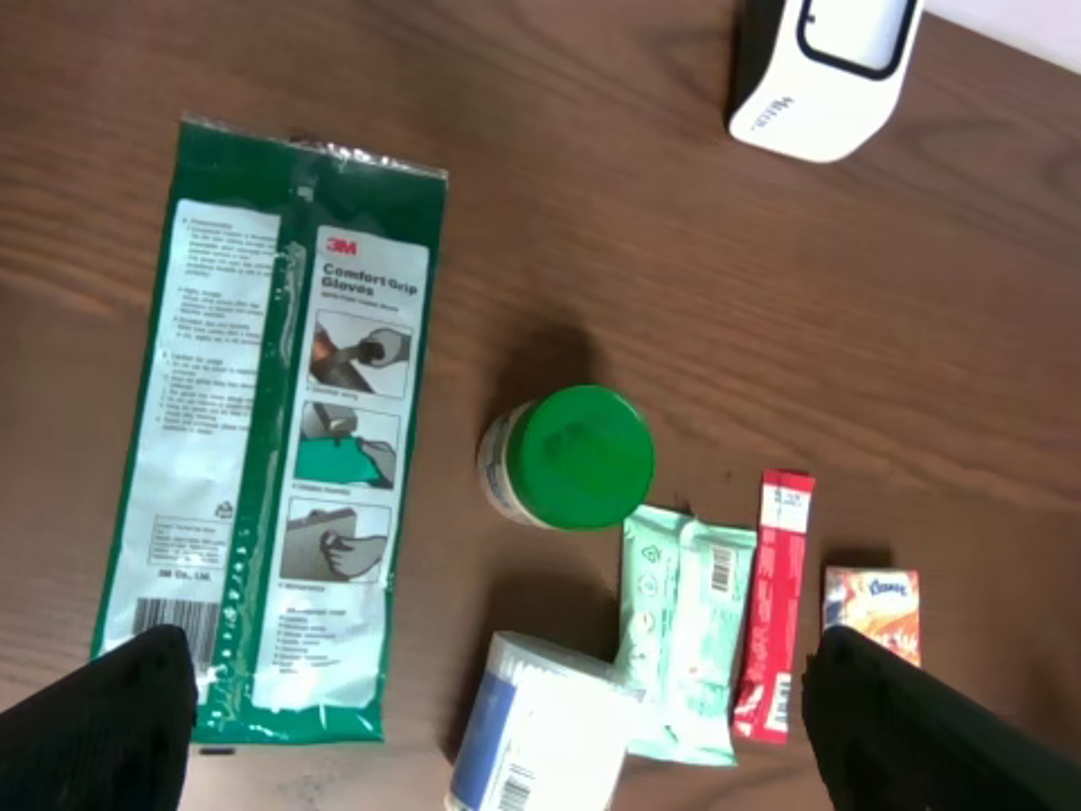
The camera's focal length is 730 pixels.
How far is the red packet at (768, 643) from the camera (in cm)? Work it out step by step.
Actual size ≈ 15.7 cm
Edges: (758, 739), (787, 472)
Apparent size = √((787 − 758)² + (739 − 472)²) = 269 px
Distance from the camera = focal length × actual size ÷ apparent size = 730 × 15.7 ÷ 269 = 42.6 cm
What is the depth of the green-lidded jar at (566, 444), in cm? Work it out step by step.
Actual size ≈ 6.2 cm
Edges: (566, 390), (566, 528)
Apparent size = 528 − 390 = 138 px
Distance from the camera = focal length × actual size ÷ apparent size = 730 × 6.2 ÷ 138 = 32.8 cm
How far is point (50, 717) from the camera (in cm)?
6.8
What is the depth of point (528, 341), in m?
0.423
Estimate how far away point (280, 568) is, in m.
0.354
